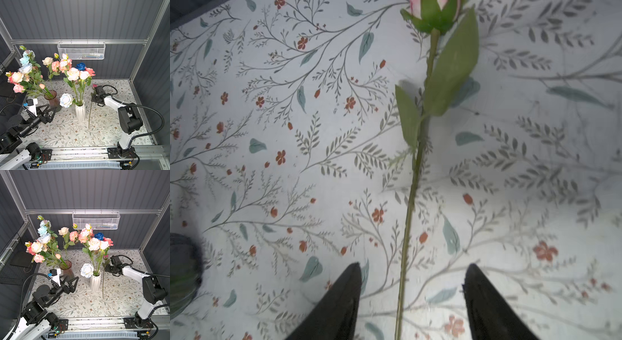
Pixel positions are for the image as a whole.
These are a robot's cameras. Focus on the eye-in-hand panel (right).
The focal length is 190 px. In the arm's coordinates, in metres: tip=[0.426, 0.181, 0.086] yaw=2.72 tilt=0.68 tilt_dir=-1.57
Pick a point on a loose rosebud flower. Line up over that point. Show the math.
Loose rosebud flower: at (417, 164)
Spot straight below the gripper: (437, 240)
Gap right in the image ≈ -0.017 m
Gap up in the image ≈ 0.062 m
Image right, in the arm's axes = (cos(yaw), sin(yaw)) = (cos(2.72), sin(2.72)) = (-0.912, 0.409)
Image up, in the arm's axes = (-sin(yaw), cos(yaw)) = (-0.409, -0.912)
Move = gap right × image right + gap up × image up = -0.017 × (-0.912, 0.409) + 0.062 × (-0.409, -0.912) = (-0.010, -0.063) m
Target = tip + move = (0.426, 0.181) + (-0.010, -0.063) = (0.416, 0.118) m
Length of the move = √((-0.010)² + (-0.063)²) = 0.064 m
Lined up before moving (within 0.02 m)? 0.064 ≥ 0.02, so no
